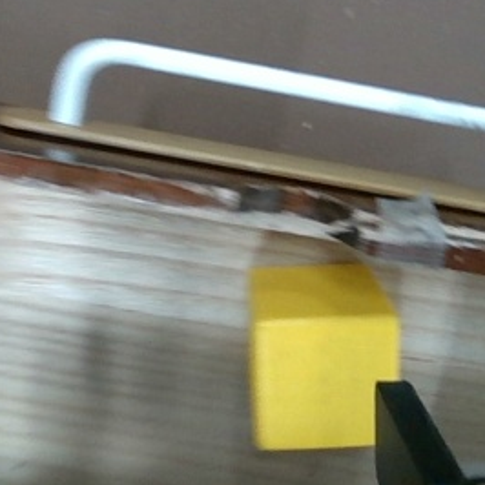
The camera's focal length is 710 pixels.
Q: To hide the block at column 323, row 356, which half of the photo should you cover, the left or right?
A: right
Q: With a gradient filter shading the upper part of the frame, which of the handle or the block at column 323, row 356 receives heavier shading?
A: the handle
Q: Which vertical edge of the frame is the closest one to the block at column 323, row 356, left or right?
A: right
